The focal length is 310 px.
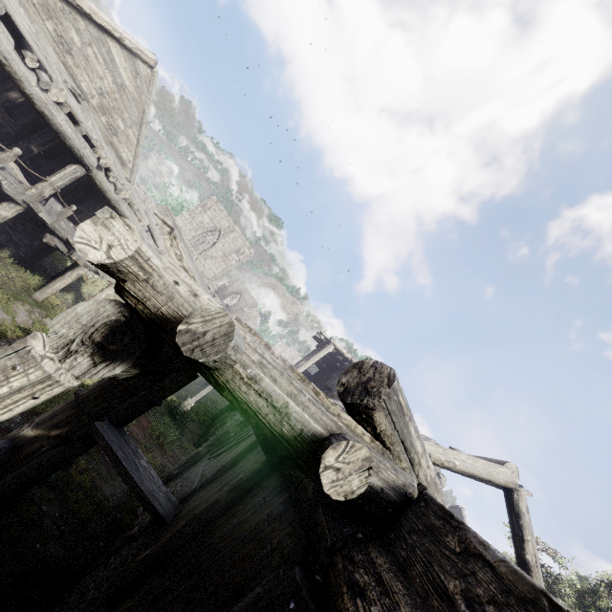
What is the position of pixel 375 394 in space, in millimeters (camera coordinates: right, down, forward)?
(483, 616, 2131)

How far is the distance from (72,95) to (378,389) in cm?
1321

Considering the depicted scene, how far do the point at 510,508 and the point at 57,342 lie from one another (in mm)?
9218

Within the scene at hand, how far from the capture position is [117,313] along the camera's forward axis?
2.11 meters

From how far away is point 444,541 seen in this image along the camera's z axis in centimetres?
147

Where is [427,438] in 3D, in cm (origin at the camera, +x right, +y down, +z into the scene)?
(345, 374, 865)

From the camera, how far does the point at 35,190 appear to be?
945 cm

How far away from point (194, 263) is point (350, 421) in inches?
96.3

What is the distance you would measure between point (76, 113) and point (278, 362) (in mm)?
11086

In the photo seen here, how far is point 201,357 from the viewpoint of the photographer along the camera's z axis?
159 cm

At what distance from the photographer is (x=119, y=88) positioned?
37.0 feet

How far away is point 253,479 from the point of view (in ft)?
12.7

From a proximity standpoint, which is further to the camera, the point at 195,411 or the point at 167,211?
the point at 195,411

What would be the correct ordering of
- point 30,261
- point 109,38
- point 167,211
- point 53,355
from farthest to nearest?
point 30,261 → point 109,38 → point 167,211 → point 53,355

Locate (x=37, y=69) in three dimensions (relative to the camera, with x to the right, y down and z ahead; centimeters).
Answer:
(-678, -599, 774)

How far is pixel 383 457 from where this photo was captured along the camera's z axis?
211 cm

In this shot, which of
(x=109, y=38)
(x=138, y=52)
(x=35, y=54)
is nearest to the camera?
(x=35, y=54)

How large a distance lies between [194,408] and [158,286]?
76.2ft

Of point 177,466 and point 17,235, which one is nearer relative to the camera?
point 177,466

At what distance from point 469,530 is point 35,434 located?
180 inches

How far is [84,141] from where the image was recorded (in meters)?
9.55

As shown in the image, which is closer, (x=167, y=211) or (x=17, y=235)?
(x=167, y=211)

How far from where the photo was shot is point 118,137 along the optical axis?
41.3 ft
